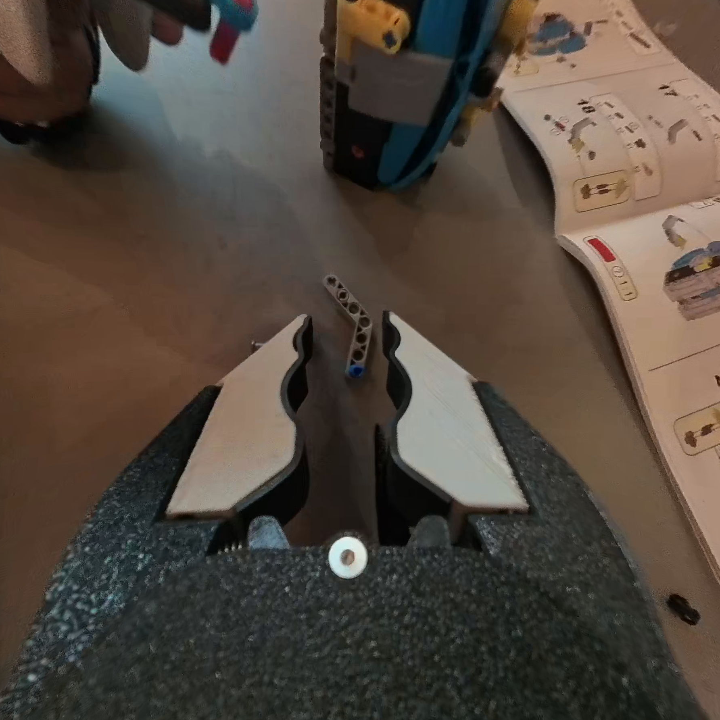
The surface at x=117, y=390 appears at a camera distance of 141 mm.
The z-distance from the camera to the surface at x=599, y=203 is 179 mm.
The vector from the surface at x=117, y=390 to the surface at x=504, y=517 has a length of 157 mm.
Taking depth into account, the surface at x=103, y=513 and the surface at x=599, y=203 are 244 mm apart.
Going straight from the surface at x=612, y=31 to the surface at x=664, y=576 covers 323 mm.
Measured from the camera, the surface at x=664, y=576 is 156 mm away.
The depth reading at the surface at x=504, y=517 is 64 mm.
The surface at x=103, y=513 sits 61 mm from the camera.
